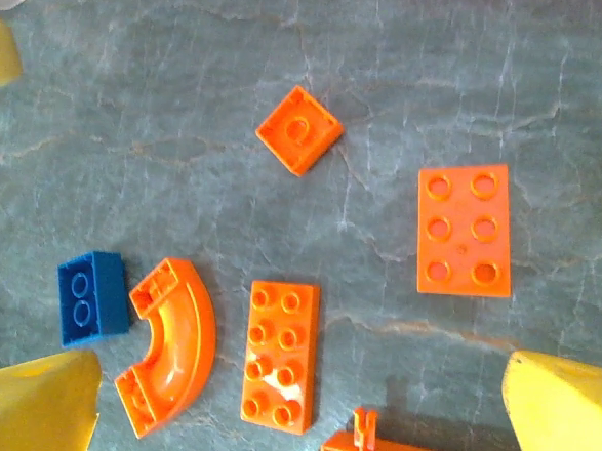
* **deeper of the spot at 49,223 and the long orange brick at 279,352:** The spot at 49,223
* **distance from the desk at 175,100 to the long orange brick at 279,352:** 16.5cm
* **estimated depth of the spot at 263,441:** 18.8cm
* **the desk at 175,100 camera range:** 24.8cm
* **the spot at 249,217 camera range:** 21.1cm
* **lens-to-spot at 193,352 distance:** 19.8cm
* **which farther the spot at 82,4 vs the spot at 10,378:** The spot at 82,4
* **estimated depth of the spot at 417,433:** 16.1cm
